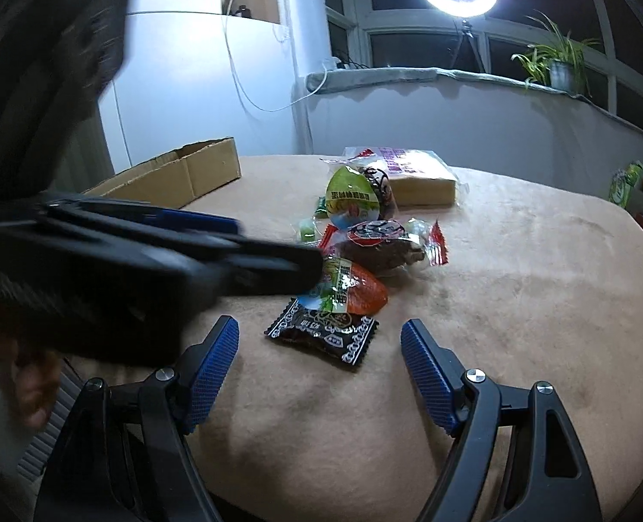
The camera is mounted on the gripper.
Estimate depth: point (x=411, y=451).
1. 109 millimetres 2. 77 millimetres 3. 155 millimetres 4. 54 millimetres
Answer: 2
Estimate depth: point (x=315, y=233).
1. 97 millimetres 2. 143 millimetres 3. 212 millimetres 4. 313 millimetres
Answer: 3
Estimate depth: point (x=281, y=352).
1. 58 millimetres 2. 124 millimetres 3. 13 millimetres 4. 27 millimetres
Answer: 2
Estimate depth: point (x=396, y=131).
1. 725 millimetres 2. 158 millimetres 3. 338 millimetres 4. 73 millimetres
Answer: 1
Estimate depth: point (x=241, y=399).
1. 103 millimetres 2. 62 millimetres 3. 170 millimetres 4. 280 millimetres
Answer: 1
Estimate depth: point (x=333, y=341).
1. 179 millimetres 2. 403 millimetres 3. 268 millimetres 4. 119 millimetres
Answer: 4
